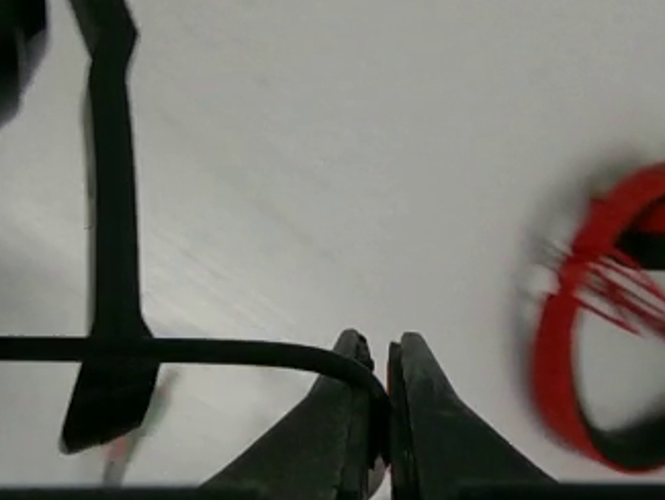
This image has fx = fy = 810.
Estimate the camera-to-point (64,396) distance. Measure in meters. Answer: 0.358 m.
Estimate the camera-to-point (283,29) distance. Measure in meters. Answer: 0.393 m.
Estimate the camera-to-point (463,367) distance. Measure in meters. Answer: 0.450 m.
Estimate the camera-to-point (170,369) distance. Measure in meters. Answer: 0.378 m.
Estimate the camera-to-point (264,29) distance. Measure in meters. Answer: 0.389 m.
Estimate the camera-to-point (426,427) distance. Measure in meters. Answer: 0.090 m.
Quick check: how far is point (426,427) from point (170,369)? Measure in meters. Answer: 0.302 m.
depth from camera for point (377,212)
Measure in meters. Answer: 0.422 m.
